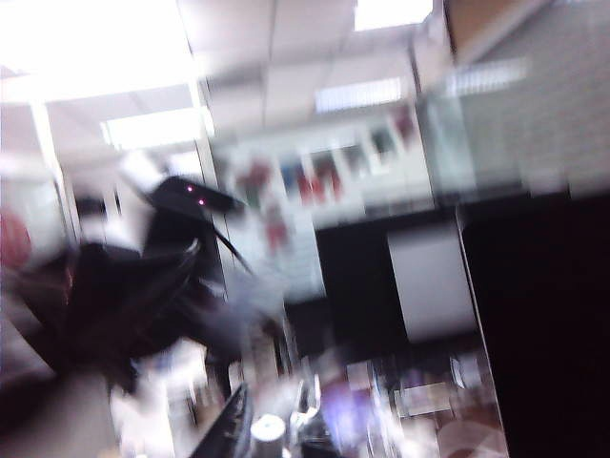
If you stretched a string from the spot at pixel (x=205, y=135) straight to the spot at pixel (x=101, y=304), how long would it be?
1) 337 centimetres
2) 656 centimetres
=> 1
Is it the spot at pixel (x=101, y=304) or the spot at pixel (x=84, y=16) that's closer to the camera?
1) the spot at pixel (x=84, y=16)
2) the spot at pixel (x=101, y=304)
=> 2
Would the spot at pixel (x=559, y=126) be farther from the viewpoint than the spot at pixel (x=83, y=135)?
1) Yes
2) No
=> 2
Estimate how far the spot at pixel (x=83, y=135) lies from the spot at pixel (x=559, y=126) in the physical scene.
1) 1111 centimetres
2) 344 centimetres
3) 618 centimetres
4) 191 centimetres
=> 2
